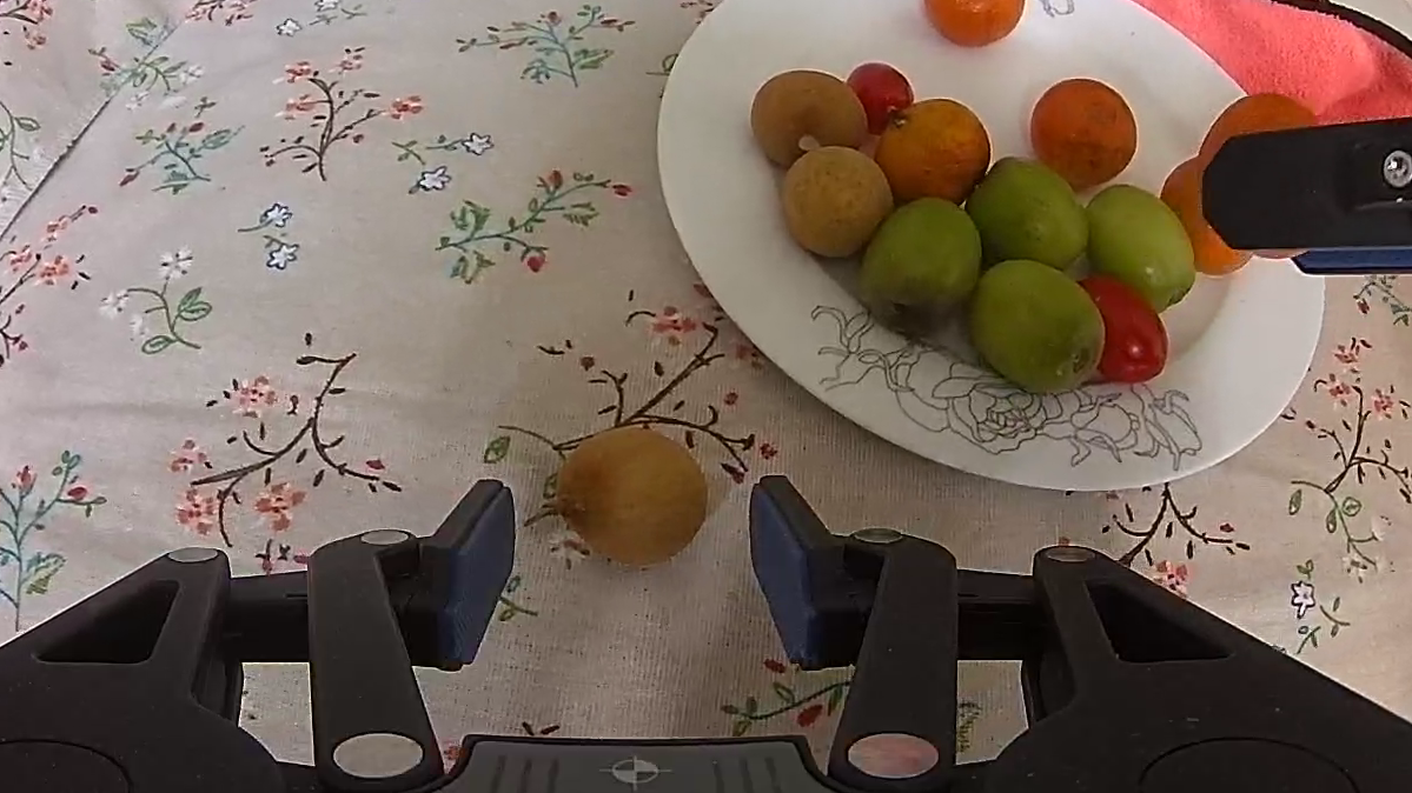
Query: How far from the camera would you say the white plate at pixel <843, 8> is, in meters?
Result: 0.272
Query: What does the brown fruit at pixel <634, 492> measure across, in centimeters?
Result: 2.9
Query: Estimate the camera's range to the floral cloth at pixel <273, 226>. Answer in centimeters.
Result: 23.0
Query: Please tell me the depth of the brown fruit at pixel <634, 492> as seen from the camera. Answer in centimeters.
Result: 16.2
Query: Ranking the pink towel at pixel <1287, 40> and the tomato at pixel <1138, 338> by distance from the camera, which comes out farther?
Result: pink towel
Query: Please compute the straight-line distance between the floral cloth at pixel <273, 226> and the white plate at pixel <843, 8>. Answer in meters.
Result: 0.189
